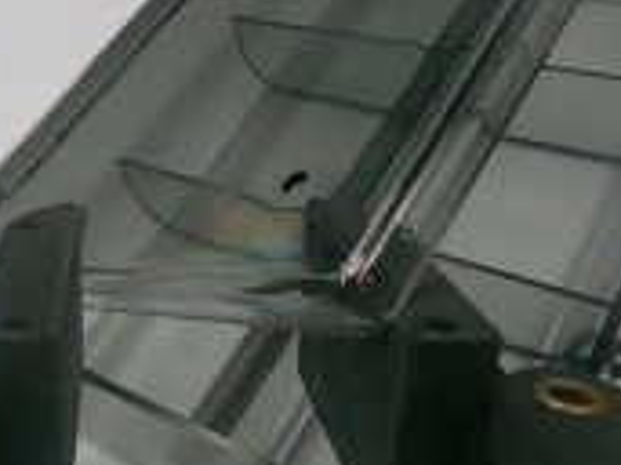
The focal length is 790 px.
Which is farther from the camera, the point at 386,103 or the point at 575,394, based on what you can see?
the point at 386,103

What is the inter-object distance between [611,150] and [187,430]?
0.13 m

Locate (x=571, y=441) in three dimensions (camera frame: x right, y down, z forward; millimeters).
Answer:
(22, 19, 74)

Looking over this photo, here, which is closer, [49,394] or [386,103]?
[49,394]

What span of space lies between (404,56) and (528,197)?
5.2cm

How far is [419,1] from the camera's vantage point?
0.859ft

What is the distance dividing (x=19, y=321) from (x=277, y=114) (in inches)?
6.64

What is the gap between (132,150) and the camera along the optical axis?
0.21m

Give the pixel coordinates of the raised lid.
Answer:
(317, 16)

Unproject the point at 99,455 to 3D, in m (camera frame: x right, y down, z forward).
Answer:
(-0.049, 0.052, 0.176)

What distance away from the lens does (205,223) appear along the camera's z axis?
0.659 ft

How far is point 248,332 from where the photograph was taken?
0.19m

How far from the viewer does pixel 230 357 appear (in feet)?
0.61

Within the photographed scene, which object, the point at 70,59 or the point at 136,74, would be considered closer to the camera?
the point at 136,74

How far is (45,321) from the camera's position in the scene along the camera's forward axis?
7.7 centimetres

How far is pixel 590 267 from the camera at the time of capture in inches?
7.47

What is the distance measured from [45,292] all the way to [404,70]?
16.0 cm

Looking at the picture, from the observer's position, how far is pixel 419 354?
3.18 inches
